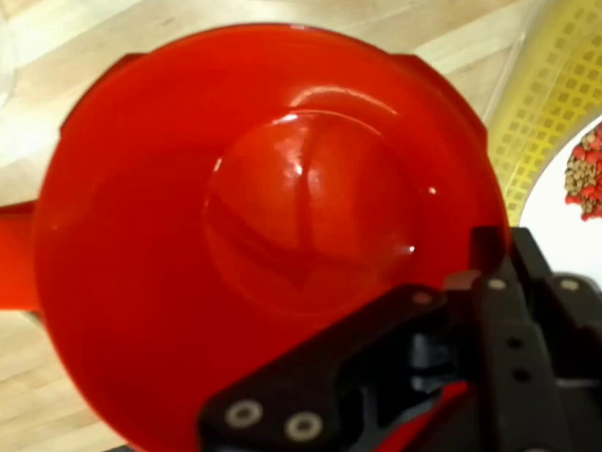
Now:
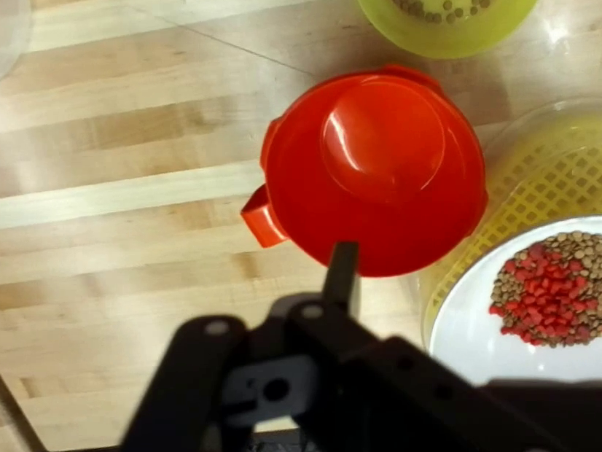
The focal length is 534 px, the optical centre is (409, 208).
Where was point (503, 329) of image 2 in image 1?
[584, 216]
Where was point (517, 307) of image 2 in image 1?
[594, 190]
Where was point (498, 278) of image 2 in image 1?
[568, 168]
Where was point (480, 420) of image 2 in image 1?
on the gripper
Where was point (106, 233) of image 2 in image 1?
hidden
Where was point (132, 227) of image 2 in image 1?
hidden
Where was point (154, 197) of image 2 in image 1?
hidden
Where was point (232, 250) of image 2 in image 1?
hidden
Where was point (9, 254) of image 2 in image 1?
hidden
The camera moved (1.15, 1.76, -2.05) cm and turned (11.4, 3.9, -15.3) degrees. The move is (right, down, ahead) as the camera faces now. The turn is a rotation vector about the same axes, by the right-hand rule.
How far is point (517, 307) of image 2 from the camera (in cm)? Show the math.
Match in image 1: (594, 190)
Lens distortion: small
With the camera's turn undone = (594, 190) rotated by (-11.4, -3.9, 15.3) degrees = (542, 340)
Disparity in y = 340 - 307 = 33 px
Pixels from centre = 340 - 208 = 132 px
Depth = (focal length * move down - pixels from centre * move ahead) / disparity = (534 * 1.76 - 132 * (-2.05)) / 33 = (939.84 - (-270.6)) / 33 = 1210.44 / 33 = 36.7 cm
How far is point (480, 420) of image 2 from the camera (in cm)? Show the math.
Match in image 1: it moves with the camera, so can't triangulate
Depth by eye ~ 7.7 cm
